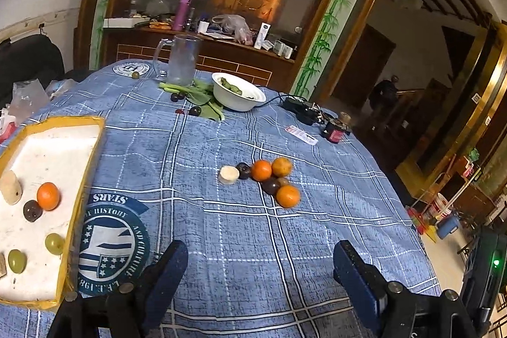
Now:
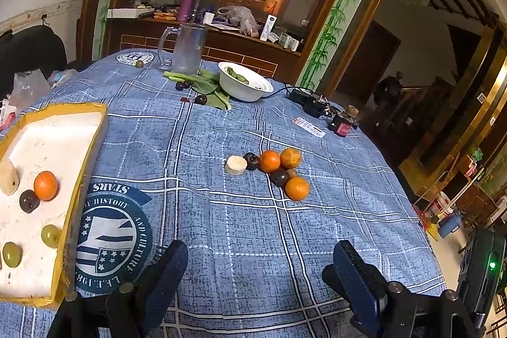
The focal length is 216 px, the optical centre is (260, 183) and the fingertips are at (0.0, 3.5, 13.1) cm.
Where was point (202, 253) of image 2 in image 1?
[197, 259]
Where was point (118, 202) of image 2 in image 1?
[117, 211]
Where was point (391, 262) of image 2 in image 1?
[383, 266]
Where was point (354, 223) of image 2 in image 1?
[345, 229]
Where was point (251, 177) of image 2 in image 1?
[244, 186]
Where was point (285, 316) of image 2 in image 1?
[276, 318]
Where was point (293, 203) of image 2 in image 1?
[284, 210]
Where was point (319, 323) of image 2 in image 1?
[309, 324]
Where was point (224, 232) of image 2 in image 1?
[217, 239]
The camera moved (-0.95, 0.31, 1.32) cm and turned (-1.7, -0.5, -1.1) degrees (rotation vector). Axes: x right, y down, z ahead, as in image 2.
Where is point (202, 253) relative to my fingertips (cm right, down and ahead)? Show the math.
In image 1: (197, 259)
Lens distortion: small
With the camera's turn undone = (197, 259) rotated by (1.7, 0.5, 1.1) degrees = (198, 251)
Disparity in x = 198 - 202 = -4 px, too small to triangulate
Depth by eye ≈ 19.8 cm
Right of the camera ≈ -5.7 cm
Down from the camera ≈ 6.8 cm
From the fingertips = (right, down, depth) - fingertips = (-5.7, 6.8, 19.8) - (0.0, 3.5, 13.1) = (-5.7, 3.3, 6.7) cm
Is that point where the fingertips would close? no
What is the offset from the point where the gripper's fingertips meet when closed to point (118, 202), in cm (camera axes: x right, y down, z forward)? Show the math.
In image 1: (117, 211)
Lens distortion: too large to triangulate
Depth by eye ≈ 20.7 cm
Right of the camera ≈ -16.3 cm
Down from the camera ≈ 2.1 cm
From the fingertips = (right, down, depth) - fingertips = (-16.3, 2.1, 20.7) - (0.0, 3.5, 13.1) = (-16.3, -1.4, 7.6) cm
Is that point where the fingertips would close? no
